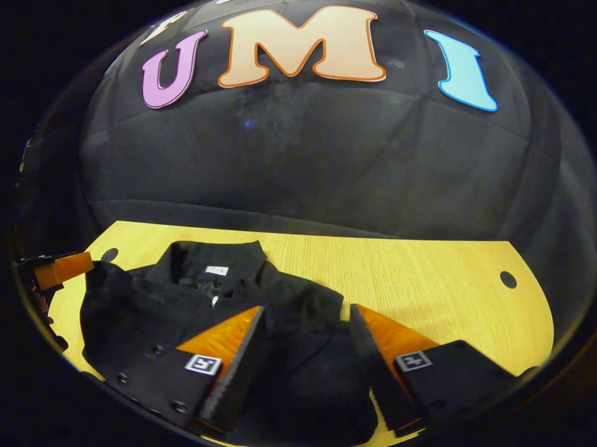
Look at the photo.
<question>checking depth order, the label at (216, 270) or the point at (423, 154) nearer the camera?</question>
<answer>the label at (216, 270)</answer>
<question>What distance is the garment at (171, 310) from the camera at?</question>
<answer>18.7 cm</answer>
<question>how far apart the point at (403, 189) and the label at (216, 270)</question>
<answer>39.1 cm</answer>
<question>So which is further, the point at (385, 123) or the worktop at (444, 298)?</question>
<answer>the point at (385, 123)</answer>
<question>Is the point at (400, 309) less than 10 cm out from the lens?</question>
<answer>no</answer>
